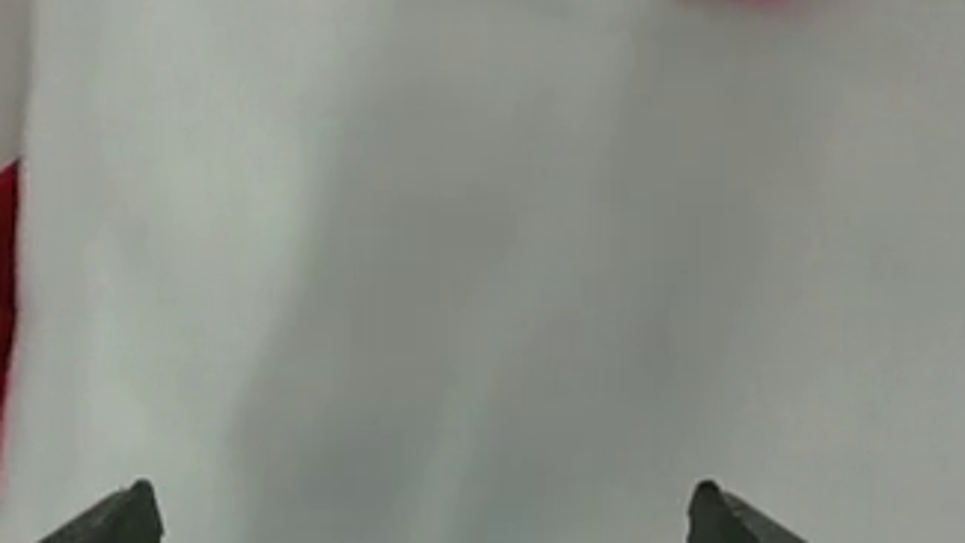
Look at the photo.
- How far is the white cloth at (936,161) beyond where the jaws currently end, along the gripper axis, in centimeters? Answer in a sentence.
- In the pointing direction, the distance still to close between the jaws and the white cloth at (936,161) is 7.9 cm.
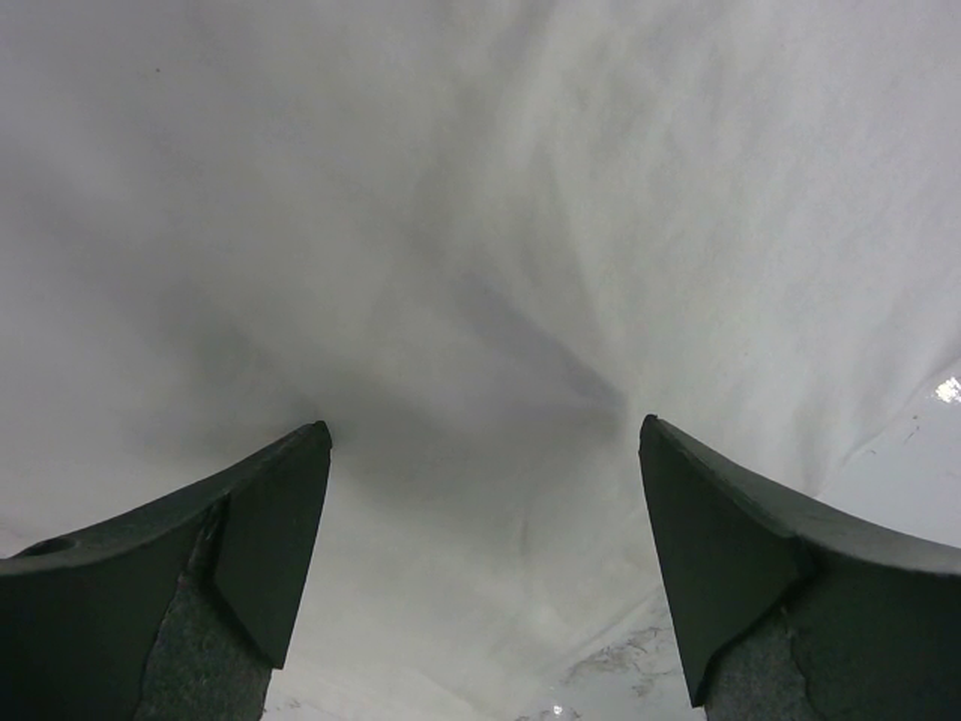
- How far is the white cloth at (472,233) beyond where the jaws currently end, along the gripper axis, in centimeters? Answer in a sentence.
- In the pointing direction, the distance still to close between the jaws and the white cloth at (472,233) is 2.8 cm.
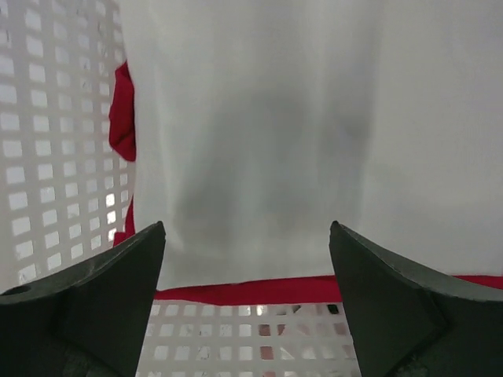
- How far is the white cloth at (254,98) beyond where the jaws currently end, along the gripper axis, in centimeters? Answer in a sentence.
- In the pointing direction, the distance still to close between the jaws and the white cloth at (254,98) is 5.5 cm.
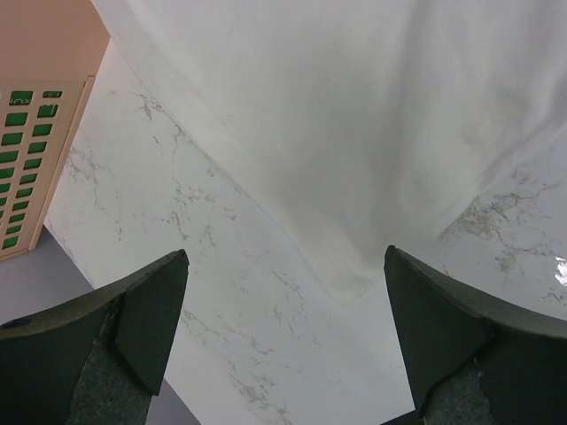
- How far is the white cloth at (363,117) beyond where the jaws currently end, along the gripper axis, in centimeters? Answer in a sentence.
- In the pointing direction, the distance still to close between the jaws and the white cloth at (363,117) is 7.4 cm.
